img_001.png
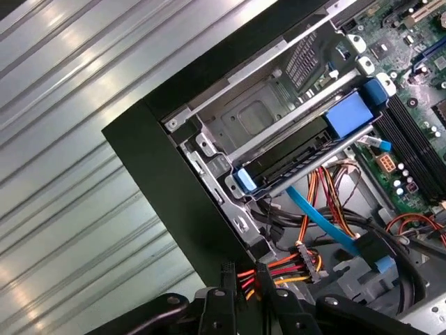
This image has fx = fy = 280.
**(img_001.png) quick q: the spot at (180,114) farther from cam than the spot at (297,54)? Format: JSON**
{"estimate": false}

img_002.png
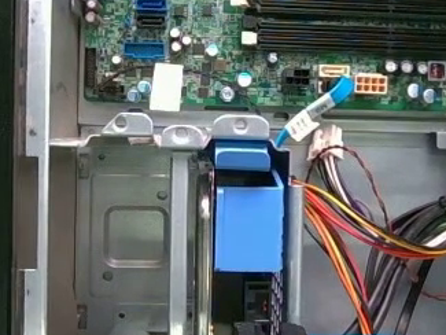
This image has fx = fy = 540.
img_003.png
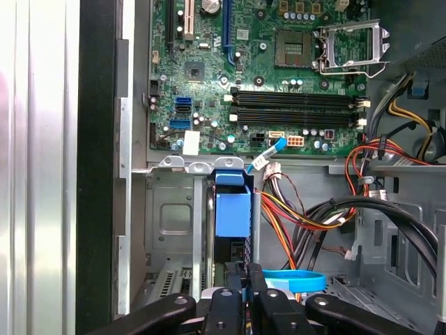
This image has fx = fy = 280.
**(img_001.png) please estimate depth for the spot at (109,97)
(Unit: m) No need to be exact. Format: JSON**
{"estimate_m": 0.36}

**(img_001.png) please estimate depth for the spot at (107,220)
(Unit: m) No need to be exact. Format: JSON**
{"estimate_m": 0.37}

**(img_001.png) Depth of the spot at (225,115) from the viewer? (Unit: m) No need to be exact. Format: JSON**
{"estimate_m": 0.34}

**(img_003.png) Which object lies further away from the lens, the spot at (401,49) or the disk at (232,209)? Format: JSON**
{"estimate": "spot at (401,49)"}

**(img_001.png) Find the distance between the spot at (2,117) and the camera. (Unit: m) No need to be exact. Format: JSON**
{"estimate_m": 0.37}

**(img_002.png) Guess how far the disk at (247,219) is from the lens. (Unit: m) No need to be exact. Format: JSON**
{"estimate_m": 0.17}

